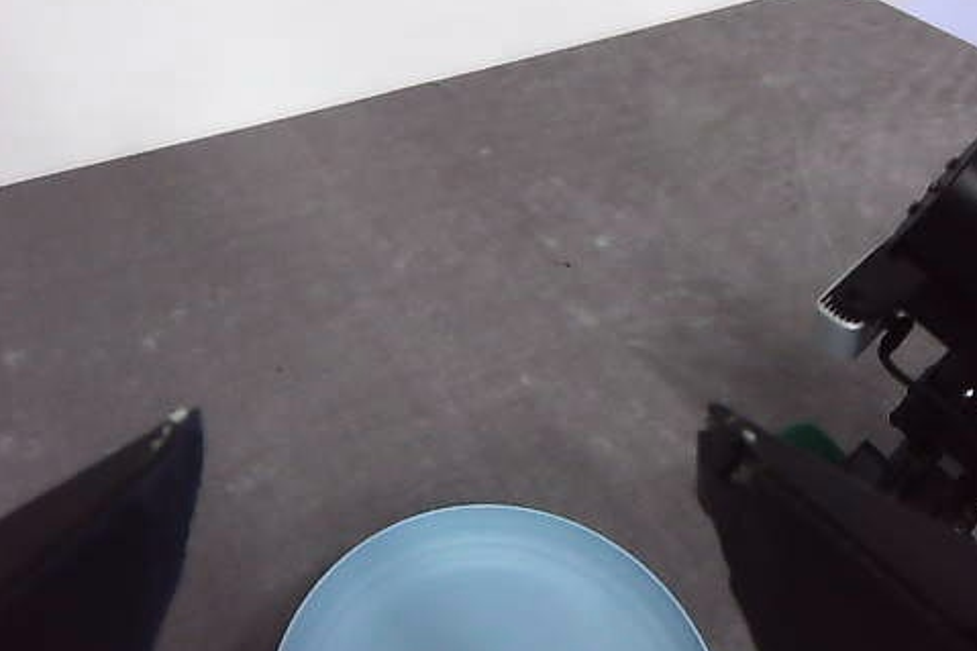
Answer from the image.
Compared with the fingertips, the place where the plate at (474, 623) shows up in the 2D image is lower.
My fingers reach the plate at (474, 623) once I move 1.1 centimeters to the right, 26.1 centimeters down and 25.1 centimeters forward.
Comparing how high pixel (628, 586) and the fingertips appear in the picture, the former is lower.
